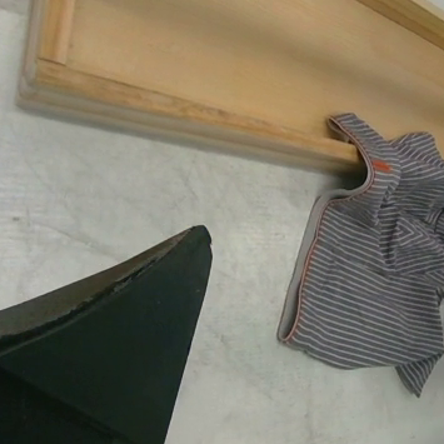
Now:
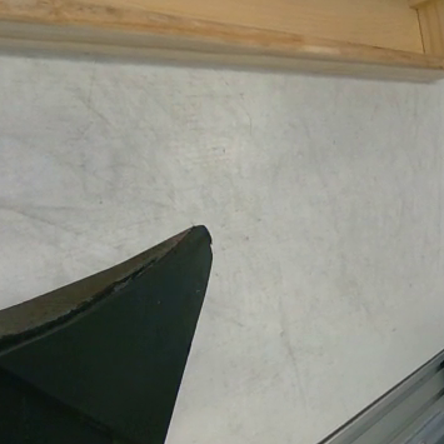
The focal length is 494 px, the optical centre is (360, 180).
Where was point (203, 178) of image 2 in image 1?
[263, 257]
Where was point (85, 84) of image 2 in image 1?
[187, 166]
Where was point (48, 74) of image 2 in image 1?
[161, 154]
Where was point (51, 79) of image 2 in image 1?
[163, 159]
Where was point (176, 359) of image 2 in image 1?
on the gripper
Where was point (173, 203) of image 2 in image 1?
[234, 274]
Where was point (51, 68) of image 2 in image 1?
[165, 150]
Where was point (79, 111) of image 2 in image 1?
[178, 187]
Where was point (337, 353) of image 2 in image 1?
out of view
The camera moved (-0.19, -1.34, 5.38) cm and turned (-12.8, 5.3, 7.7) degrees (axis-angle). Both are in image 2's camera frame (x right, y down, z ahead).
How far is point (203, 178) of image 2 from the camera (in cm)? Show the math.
Same point in image 1: (263, 257)
Lens distortion: small
Corrected for the turn = (263, 257) rotated by (12.8, -5.3, -7.7) degrees = (220, 162)
Disparity in x = 220 - 203 = 17 px
Pixels from centre = 220 - 360 = -140 px
Depth = (focal length × move right - pixels from centre × move ahead) / disparity = (494 × (-0.19) - (-140) × 5.38) / 17 = (-93.86 - (-753.2)) / 17 = 659.34 / 17 = 38.8 cm
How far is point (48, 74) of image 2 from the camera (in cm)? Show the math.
Same point in image 1: (161, 154)
Lens distortion: too large to triangulate
Depth ≈ 30.8 cm
